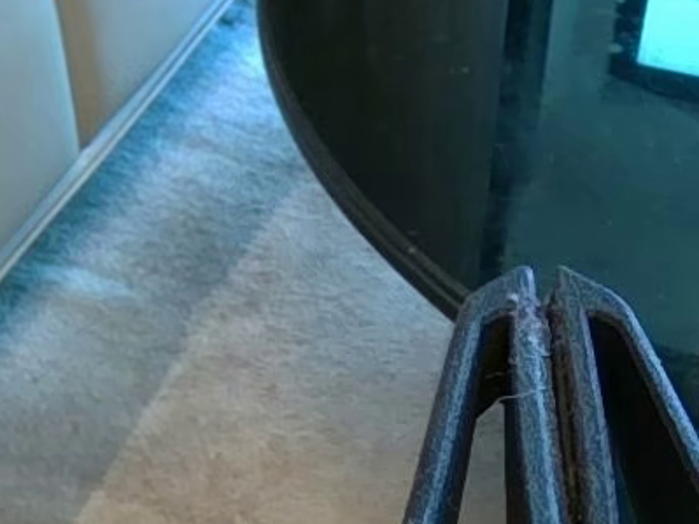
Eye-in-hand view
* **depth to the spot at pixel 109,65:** 113.3 cm
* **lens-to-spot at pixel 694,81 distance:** 67.5 cm
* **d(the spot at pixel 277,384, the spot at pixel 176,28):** 41.0 cm
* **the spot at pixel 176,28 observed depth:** 125.4 cm
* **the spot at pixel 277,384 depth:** 109.5 cm
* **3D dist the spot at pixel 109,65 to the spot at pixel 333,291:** 30.8 cm
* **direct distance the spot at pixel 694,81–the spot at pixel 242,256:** 64.7 cm
